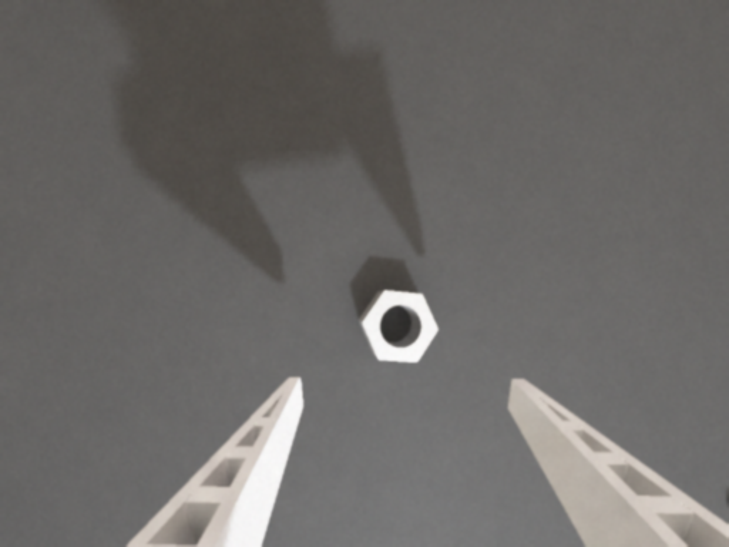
How far does the arm still need to advance before the fingertips are even with the nut (mm)?
43
Figure out the three-component gripper-frame offset to the surface at x=214, y=322. (in mm) Count left and up and forward as positive.
(89, 6, 40)
How much up-down offset separates the surface at x=131, y=170 from the TCP's approach line in the tool frame (mm)? Count up as positive.
79
i need the depth for the surface at x=51, y=447
(in mm)
122
Along the gripper's pointing direction, would the surface at x=131, y=170 lie beyond a 34 mm advance?
yes
Relative to my gripper, is the nut on the left or the right?
right
